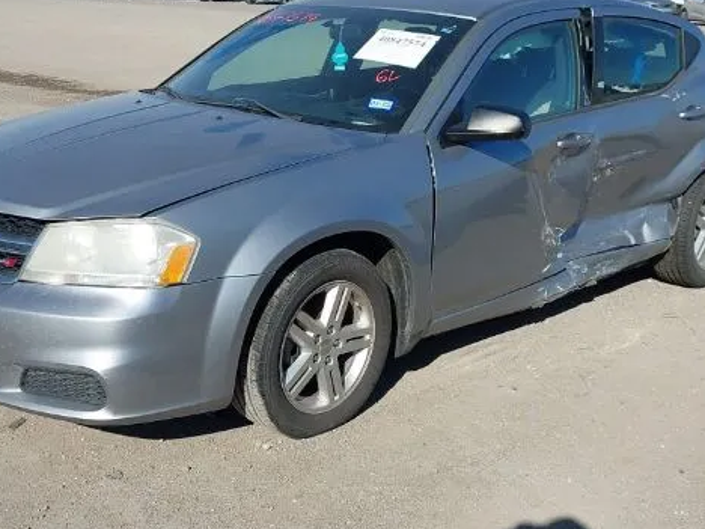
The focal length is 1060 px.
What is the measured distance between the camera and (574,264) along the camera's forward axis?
5106mm

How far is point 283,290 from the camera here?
3776 millimetres

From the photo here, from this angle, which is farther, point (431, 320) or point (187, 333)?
point (431, 320)

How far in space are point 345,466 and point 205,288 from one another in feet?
2.95

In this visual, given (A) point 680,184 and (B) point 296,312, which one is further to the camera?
(A) point 680,184

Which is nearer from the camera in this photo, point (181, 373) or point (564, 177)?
point (181, 373)

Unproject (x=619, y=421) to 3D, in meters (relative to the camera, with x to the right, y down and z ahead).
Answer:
(1.10, 0.65, 4.43)

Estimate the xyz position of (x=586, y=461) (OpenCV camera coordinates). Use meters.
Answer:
(0.88, 0.75, 4.05)

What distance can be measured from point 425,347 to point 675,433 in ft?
4.15

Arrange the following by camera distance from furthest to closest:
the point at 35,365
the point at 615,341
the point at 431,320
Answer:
the point at 615,341 > the point at 431,320 > the point at 35,365

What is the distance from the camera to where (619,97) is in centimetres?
534

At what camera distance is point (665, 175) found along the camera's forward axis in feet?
18.4

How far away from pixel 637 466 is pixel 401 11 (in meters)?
2.30

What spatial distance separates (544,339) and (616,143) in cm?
101

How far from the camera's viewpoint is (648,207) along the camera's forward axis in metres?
5.60

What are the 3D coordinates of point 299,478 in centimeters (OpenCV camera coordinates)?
(-19, 77, 382)

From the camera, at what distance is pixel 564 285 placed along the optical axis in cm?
506

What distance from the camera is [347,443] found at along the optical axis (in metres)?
4.09

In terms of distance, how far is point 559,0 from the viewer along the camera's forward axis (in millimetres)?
5161

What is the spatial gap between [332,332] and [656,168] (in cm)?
235

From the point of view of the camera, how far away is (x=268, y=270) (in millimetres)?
3664

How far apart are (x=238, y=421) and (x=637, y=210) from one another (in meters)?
2.47

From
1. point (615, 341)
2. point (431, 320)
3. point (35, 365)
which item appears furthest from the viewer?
point (615, 341)
